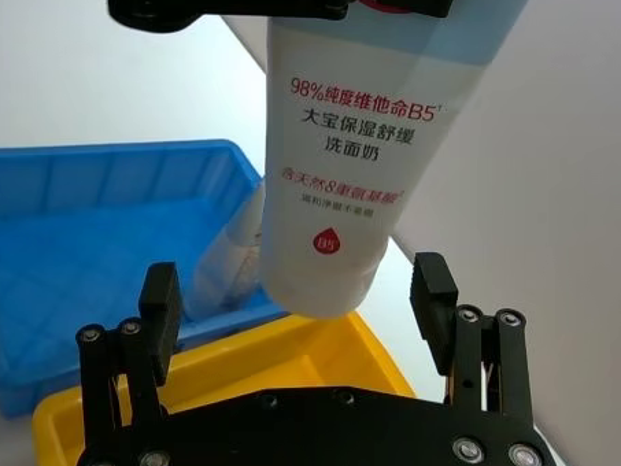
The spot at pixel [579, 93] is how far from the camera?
around 18.7 in

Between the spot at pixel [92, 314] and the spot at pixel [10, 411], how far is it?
around 3.5 in

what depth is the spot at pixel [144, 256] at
around 17.4 in

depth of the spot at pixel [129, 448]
around 4.3 in

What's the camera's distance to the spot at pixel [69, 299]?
around 15.3 in

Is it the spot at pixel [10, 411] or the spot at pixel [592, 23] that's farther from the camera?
the spot at pixel [592, 23]

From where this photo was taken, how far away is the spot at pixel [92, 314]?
around 15.3 in

